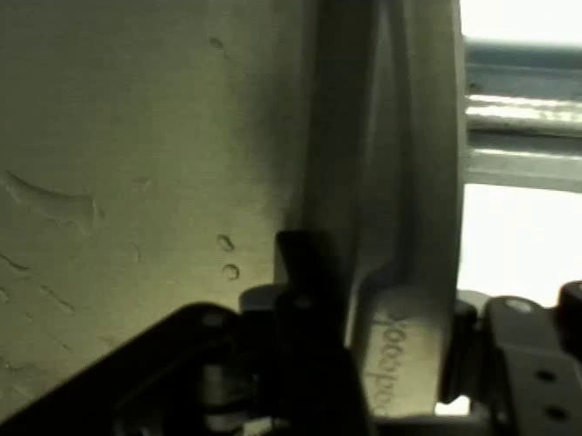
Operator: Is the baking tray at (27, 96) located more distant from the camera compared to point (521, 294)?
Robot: no
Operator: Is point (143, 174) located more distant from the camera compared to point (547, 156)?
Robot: no
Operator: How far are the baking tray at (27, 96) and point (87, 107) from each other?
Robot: ~0.017 m
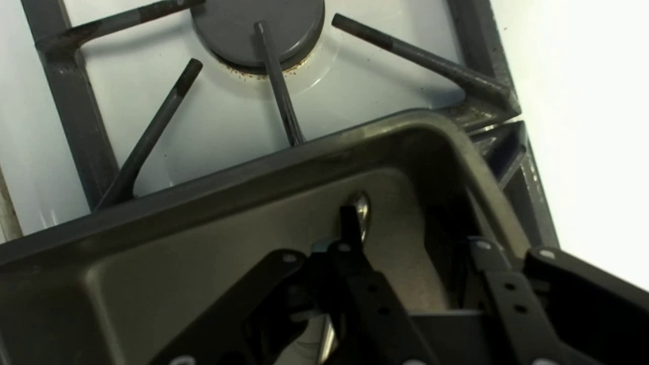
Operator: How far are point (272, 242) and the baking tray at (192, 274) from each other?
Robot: ~0.046 m
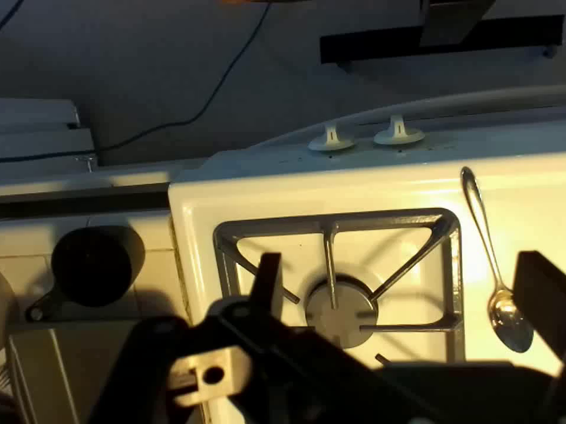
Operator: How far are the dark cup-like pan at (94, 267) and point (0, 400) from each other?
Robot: ~0.259 m
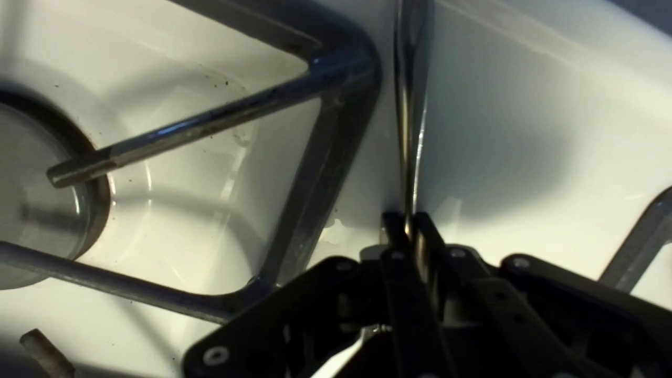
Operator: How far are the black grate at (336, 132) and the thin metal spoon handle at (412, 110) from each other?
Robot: ~0.031 m
